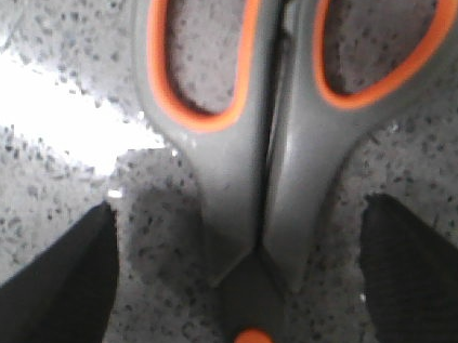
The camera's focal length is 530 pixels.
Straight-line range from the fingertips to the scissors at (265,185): 0.6 in.
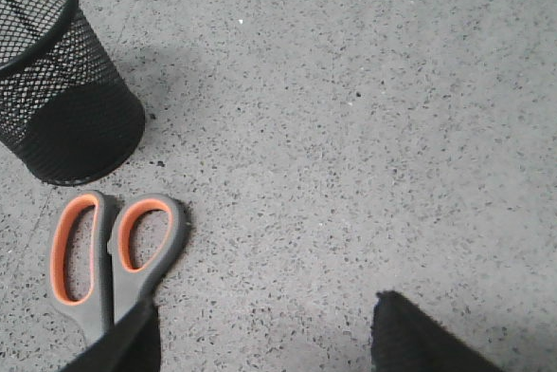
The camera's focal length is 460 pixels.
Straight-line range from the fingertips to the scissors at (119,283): 5.7 in.
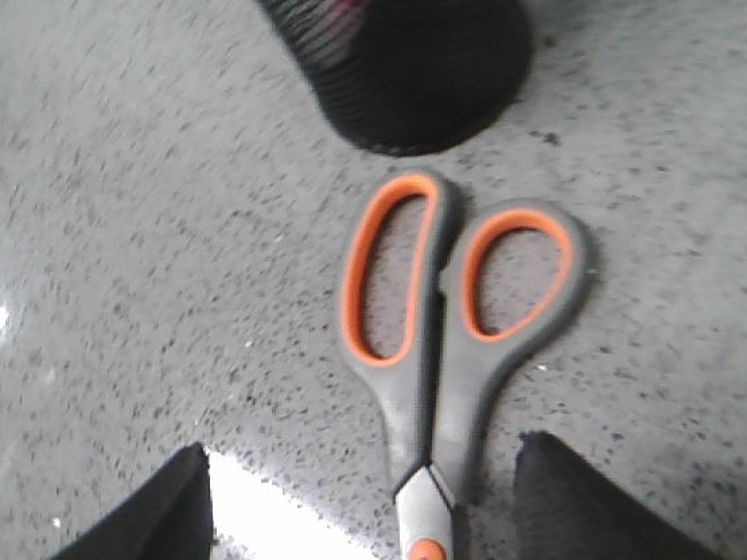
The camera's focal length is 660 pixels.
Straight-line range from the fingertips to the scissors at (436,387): 3.2 in.
